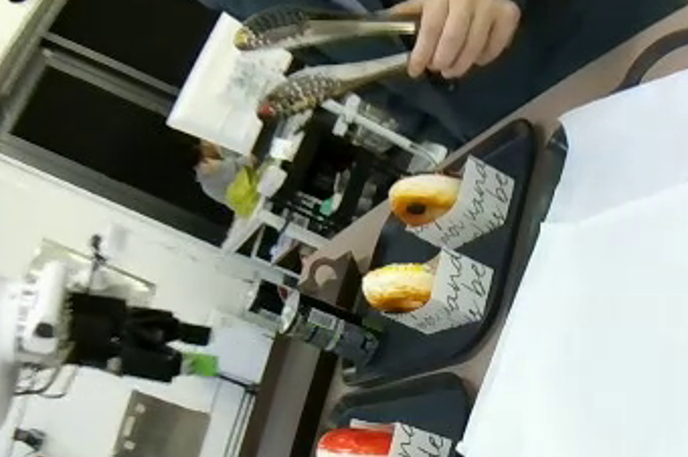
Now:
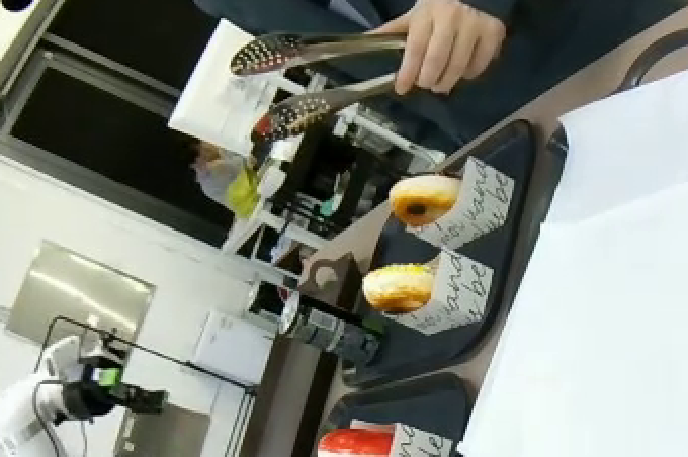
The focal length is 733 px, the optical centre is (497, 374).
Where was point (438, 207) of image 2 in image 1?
[437, 206]
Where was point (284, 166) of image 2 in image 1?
[284, 165]
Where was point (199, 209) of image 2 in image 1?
[199, 208]
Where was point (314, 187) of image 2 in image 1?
[314, 186]
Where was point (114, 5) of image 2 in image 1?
[114, 3]
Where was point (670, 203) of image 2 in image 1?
[671, 202]
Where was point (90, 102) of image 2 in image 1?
[90, 101]
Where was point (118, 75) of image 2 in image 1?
[118, 74]
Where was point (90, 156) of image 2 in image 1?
[90, 155]
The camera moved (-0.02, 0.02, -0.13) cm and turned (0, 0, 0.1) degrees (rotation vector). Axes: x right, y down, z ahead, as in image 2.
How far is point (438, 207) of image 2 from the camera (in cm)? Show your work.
Same point in image 1: (437, 206)
Lens distortion: small
Without the rotation = (437, 206) rotated by (0, 0, -0.1) degrees = (437, 206)
Disparity in x = 437 - 438 = -1 px, too small to triangulate
Depth by eye ≈ 67.6 cm
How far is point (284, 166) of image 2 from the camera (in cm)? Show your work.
Same point in image 1: (284, 165)
Lens distortion: too large to triangulate
Depth by eye ≈ 330.6 cm
